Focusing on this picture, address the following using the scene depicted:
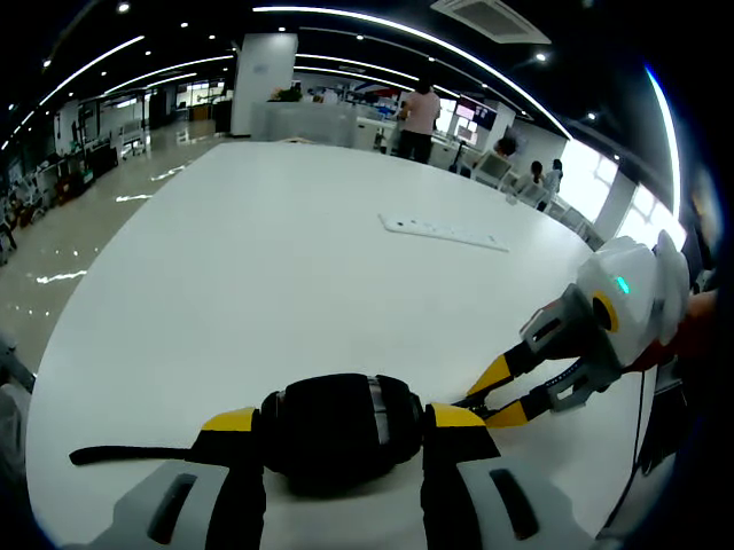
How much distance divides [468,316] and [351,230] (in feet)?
0.649

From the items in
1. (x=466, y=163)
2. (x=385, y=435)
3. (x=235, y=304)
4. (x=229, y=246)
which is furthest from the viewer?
(x=466, y=163)

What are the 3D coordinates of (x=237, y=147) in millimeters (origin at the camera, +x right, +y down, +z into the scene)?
(-363, -454, 611)

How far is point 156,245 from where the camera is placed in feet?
0.783

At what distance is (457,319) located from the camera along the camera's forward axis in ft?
0.848

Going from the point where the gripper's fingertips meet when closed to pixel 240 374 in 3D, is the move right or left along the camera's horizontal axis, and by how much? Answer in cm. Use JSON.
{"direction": "left", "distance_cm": 9.0}

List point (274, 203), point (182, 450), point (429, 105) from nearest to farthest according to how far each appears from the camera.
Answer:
point (182, 450)
point (274, 203)
point (429, 105)

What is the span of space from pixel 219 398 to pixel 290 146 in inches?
30.58

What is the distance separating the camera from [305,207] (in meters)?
0.369

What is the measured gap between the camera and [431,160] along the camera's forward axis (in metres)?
2.897

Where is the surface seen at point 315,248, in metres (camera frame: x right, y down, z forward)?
(-0.046, -0.052, 0.296)

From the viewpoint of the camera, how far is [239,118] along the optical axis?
12.362 feet

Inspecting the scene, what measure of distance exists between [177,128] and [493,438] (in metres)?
6.359

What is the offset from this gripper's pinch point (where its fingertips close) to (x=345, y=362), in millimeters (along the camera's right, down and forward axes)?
(-9, 1, 78)

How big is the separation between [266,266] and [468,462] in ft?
0.824

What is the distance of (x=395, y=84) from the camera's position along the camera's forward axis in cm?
425.7

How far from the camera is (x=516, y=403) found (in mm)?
145

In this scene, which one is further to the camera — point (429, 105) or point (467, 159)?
point (467, 159)

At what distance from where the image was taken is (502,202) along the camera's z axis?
80.8cm

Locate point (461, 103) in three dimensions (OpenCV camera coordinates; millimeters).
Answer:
(1606, -2757, 2522)

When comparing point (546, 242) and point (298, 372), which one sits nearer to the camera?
point (298, 372)

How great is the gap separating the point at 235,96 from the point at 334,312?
5692mm

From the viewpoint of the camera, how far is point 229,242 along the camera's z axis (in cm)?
27.1

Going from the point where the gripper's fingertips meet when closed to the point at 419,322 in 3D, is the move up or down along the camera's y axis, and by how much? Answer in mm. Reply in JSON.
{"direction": "up", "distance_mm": 25}

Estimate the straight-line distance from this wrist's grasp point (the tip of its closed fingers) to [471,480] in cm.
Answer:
7.4

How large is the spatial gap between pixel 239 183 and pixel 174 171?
3.263m

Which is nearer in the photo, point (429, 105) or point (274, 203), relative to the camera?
point (274, 203)
